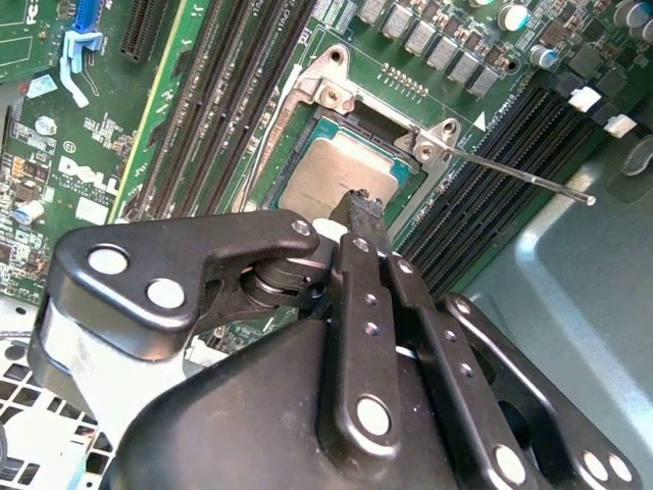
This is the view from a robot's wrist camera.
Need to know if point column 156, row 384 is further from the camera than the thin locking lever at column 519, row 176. no
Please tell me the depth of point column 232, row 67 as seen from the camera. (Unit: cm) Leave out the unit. 15.4
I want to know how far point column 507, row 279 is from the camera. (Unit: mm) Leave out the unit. 196
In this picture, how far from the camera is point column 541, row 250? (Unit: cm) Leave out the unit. 19.0
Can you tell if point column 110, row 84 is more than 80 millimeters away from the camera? yes
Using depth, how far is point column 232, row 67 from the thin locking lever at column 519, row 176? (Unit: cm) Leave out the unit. 11.1
